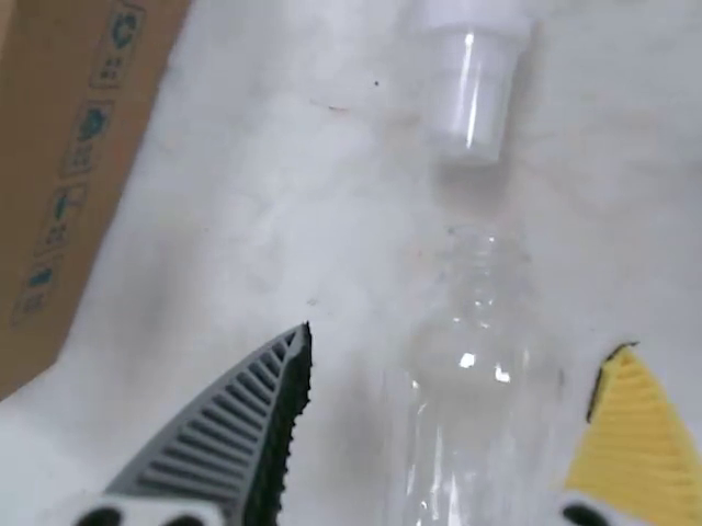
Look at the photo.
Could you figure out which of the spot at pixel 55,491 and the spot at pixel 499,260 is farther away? the spot at pixel 55,491
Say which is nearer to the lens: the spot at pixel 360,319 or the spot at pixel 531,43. the spot at pixel 531,43
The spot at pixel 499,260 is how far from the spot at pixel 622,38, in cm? 6.5 cm
